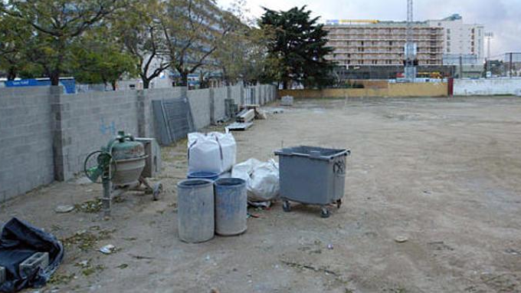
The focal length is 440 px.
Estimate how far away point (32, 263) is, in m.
4.051
